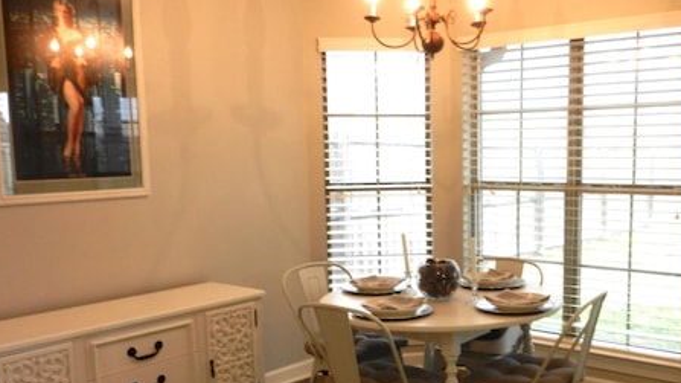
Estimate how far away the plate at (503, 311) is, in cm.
308.8
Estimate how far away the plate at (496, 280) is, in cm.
358.2
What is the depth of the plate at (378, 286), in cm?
353.7
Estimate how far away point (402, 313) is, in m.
3.006
